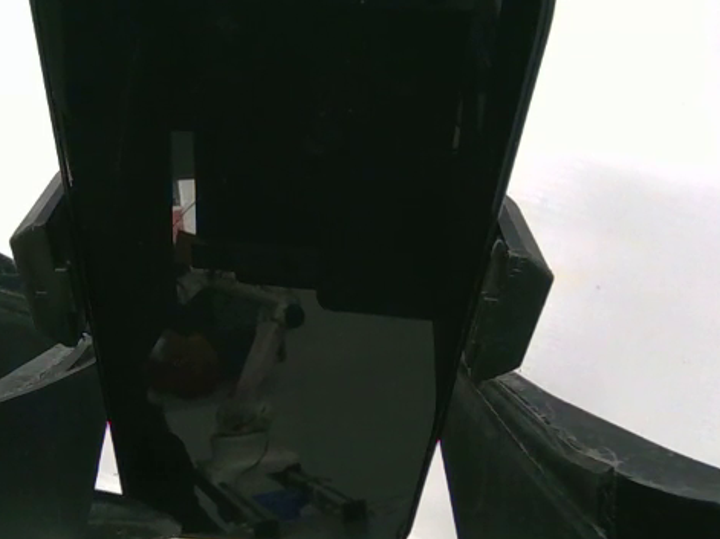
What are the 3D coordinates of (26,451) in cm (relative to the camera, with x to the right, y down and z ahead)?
(-4.9, 2.7, 9.2)

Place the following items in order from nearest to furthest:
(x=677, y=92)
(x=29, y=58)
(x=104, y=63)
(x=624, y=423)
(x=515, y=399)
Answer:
(x=104, y=63) < (x=515, y=399) < (x=624, y=423) < (x=677, y=92) < (x=29, y=58)

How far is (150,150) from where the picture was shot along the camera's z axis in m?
0.10

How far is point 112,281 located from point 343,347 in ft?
0.14

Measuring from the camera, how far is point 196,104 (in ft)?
0.30

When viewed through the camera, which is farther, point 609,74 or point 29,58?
point 29,58

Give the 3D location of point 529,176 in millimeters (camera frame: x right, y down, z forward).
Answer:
(97, -54, 395)

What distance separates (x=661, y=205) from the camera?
384 mm

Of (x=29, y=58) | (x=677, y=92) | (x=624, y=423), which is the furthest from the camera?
(x=29, y=58)

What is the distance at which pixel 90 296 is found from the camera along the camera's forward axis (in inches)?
4.33

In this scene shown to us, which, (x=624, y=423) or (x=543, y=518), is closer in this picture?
(x=543, y=518)

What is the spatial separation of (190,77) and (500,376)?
7.2cm

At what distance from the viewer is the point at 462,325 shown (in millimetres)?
116

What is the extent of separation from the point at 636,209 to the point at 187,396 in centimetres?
32.5

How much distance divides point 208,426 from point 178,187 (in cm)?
5.2

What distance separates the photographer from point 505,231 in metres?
0.11

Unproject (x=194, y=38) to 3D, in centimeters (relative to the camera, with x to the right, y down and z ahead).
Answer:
(-2.2, -3.1, 8.7)

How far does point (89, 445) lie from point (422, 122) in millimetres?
88

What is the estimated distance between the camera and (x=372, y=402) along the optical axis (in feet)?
0.41

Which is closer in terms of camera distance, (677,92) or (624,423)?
(624,423)

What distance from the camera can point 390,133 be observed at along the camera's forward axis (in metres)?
0.10

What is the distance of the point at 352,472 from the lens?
0.446 ft
